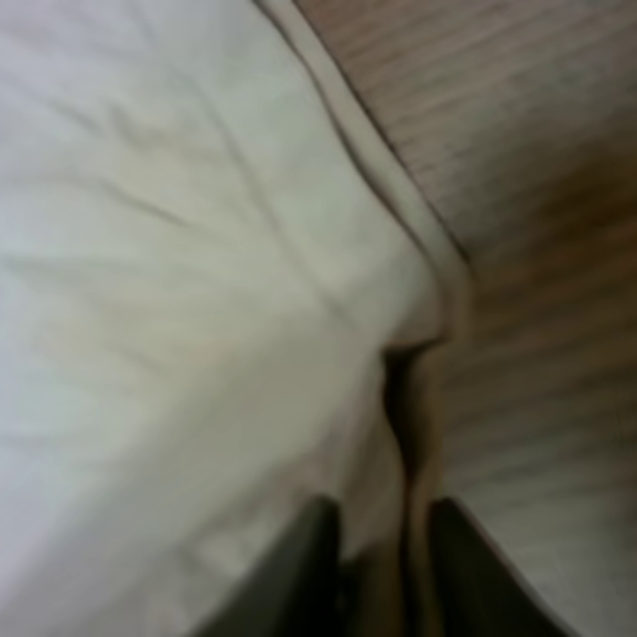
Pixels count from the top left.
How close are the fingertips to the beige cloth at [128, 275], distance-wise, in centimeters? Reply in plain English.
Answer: The beige cloth at [128, 275] sits 12.0 cm from the gripper's fingertips.
